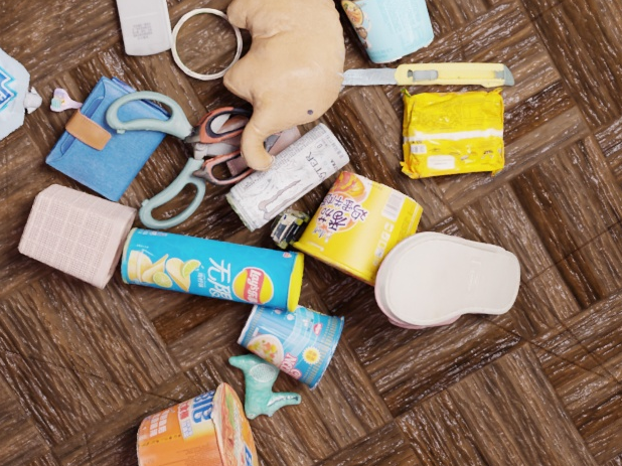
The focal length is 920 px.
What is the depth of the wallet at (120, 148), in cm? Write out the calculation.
Edges: (134, 89), (72, 179)
True size across the line of sight ≈ 13.1 cm
Apparent size = √((134 - 72)² + (179 - 89)²) = 109 px
Distance from the camera = focal length · true size / apparent size = 920 · 13.1 / 109 = 110.6 cm
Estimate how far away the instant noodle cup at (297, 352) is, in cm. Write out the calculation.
Edges: (249, 314), (333, 356)
True size across the line of sight ≈ 11.5 cm
Apparent size = √((333 - 249)² + (356 - 314)²) = 94 px
Distance from the camera = focal length · true size / apparent size = 920 · 11.5 / 94 = 112.6 cm
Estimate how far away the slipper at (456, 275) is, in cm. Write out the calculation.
Edges: (375, 279), (520, 279)
True size across the line of sight ≈ 17.2 cm
Apparent size = 520 - 375 = 145 px
Distance from the camera = focal length · true size / apparent size = 920 · 17.2 / 145 = 109.1 cm
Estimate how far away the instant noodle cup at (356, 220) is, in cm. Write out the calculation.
Edges: (388, 186), (334, 267)
True size across the line of sight ≈ 11.6 cm
Apparent size = √((388 - 334)² + (267 - 186)²) = 97 px
Distance from the camera = focal length · true size / apparent size = 920 · 11.6 / 97 = 110.0 cm
